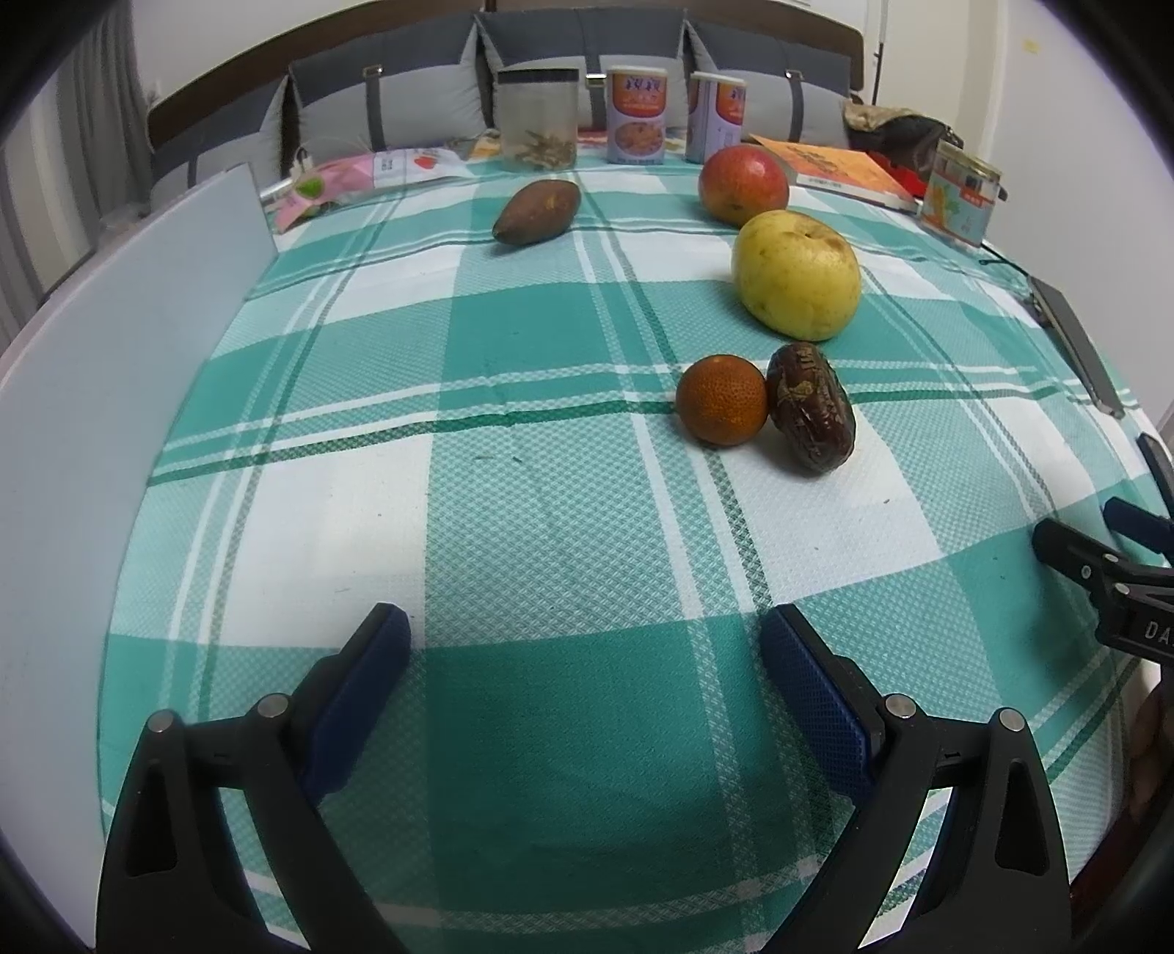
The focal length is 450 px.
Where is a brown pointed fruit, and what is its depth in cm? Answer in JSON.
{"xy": [536, 211], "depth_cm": 23.4}
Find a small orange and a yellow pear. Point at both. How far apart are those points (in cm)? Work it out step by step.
Small orange: at (721, 401), depth ≈ 13.4 cm
Yellow pear: at (797, 274), depth ≈ 16.2 cm
Difference in the image plane ≈ 8.0 cm
Depth difference = 16.2 − 13.4 = 2.8 cm
Total distance = √(difference in the image plane² + depth difference²) = √(8.0² + 2.8²) = 8.5 cm
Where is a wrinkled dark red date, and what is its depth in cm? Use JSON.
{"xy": [811, 408], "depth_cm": 12.1}
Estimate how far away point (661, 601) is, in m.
0.116
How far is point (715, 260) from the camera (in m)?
0.240
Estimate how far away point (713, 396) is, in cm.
13.5
